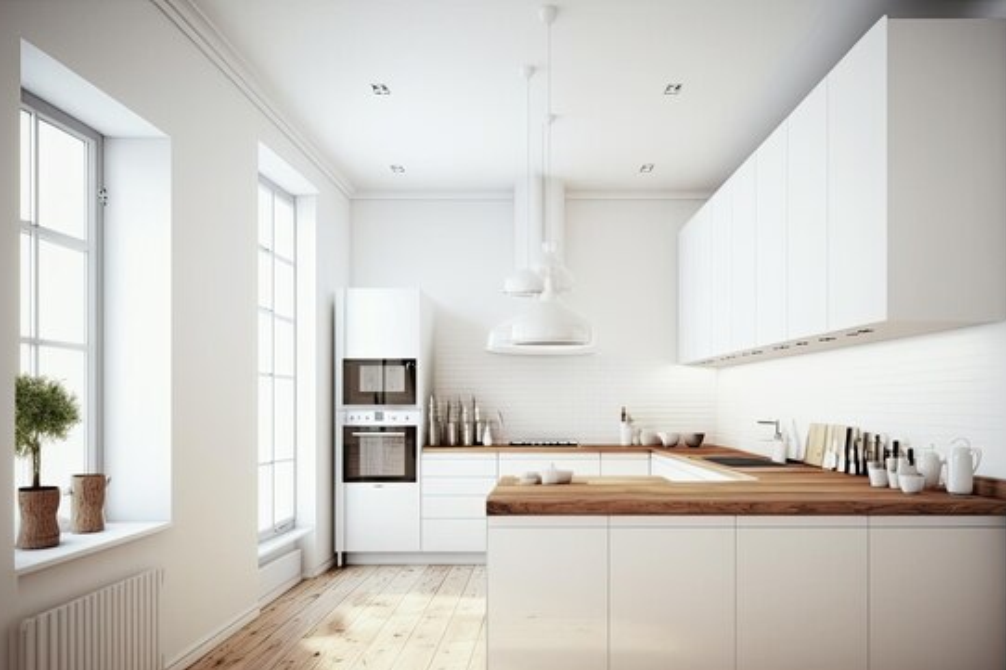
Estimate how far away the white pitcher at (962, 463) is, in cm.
281.1
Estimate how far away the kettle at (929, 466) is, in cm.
298.8
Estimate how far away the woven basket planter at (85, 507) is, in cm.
286.1
